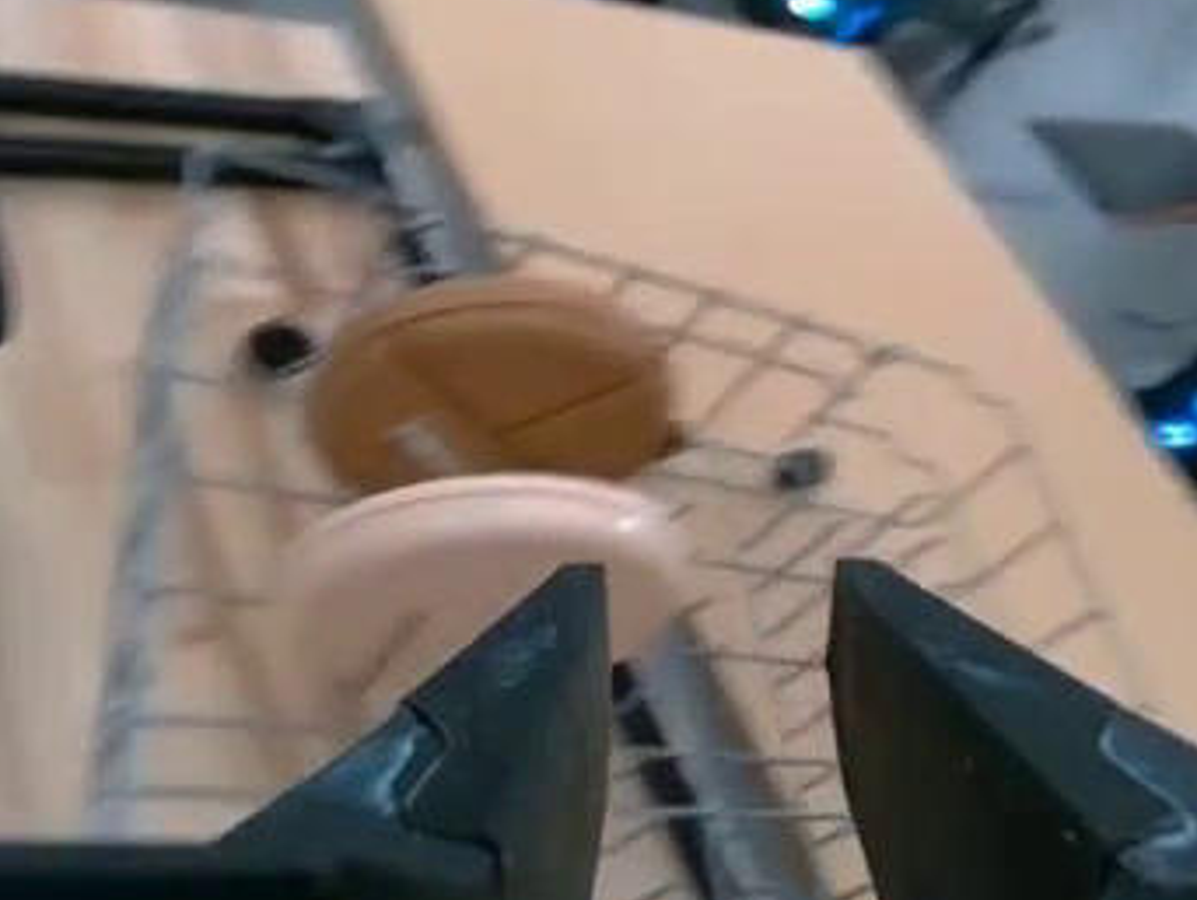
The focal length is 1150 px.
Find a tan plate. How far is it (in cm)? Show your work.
Location: (414, 569)
Endpoints: (289, 619), (683, 540)
Apparent size = √((683 − 289)² + (619 − 540)²) = 402 px
Real size ≈ 16.0 cm
Depth = focal length × real size ÷ apparent size = 1150 × 16.0 ÷ 402 = 45.8 cm
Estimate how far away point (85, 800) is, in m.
0.500
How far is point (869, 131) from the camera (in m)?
1.342
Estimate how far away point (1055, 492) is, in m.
1.052
